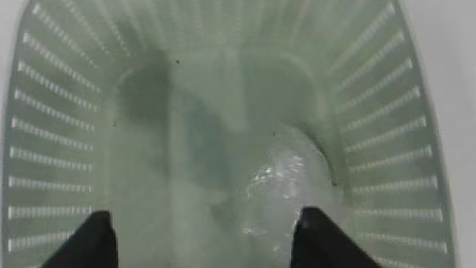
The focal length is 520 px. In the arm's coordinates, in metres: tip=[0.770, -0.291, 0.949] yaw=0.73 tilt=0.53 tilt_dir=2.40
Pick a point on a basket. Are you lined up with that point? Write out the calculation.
Basket: pixel (36, 93)
Where the gripper would land: (213, 193)
Gap right in the image ≈ -0.075 m
Gap up in the image ≈ 0.045 m
Image right, in the arm's axes = (cos(yaw), sin(yaw)) = (cos(0.73), sin(0.73)) = (0.745, 0.667)
Image up, in the arm's axes = (-sin(yaw), cos(yaw)) = (-0.667, 0.745)
Move = gap right × image right + gap up × image up = -0.075 × (0.745, 0.667) + 0.045 × (-0.667, 0.745) = (-0.086, -0.017) m
Goal = tip + move = (0.770, -0.291) + (-0.086, -0.017) = (0.684, -0.308) m
Length of the move = √((-0.086)² + (-0.017)²) = 0.088 m
Lined up (within 0.02 m)? 0.088 ≥ 0.02, so no
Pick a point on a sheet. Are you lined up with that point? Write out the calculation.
Sheet: pixel (290, 183)
Where the gripper would land: (213, 193)
Gap right in the image ≈ 0.039 m
Gap up in the image ≈ 0.005 m
Image right, in the arm's axes = (cos(yaw), sin(yaw)) = (cos(0.73), sin(0.73)) = (0.745, 0.667)
Image up, in the arm's axes = (-sin(yaw), cos(yaw)) = (-0.667, 0.745)
Move = gap right × image right + gap up × image up = 0.039 × (0.745, 0.667) + 0.005 × (-0.667, 0.745) = (0.026, 0.030) m
Goal = tip + move = (0.770, -0.291) + (0.026, 0.030) = (0.796, -0.261) m
Length of the move = √(0.026² + 0.030²) = 0.040 m
Lined up (within 0.02 m)? 0.040 ≥ 0.02, so no
